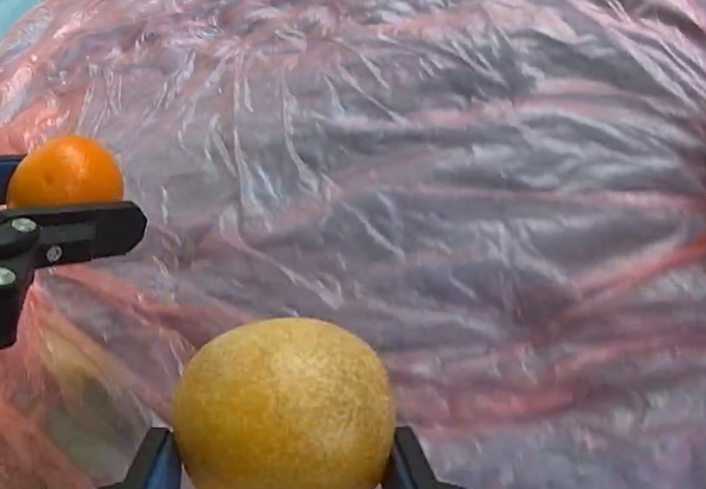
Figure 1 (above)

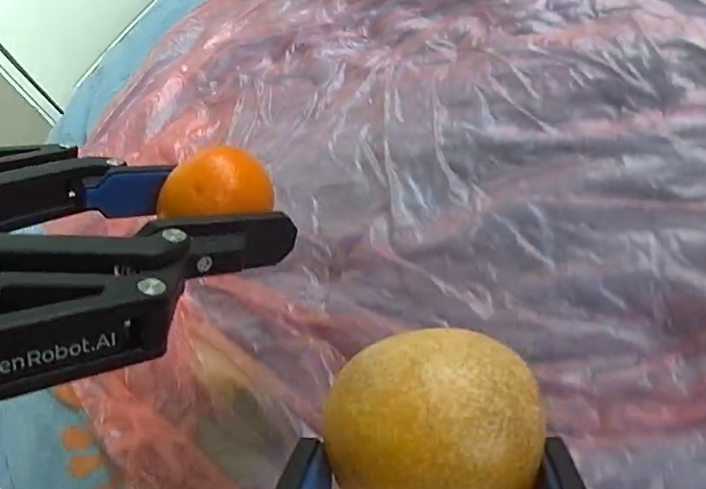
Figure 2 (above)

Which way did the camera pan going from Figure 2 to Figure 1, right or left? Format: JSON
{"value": "right"}

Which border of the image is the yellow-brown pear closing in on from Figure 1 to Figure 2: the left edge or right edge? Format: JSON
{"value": "right edge"}

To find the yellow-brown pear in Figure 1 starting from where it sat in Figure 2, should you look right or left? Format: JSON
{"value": "left"}

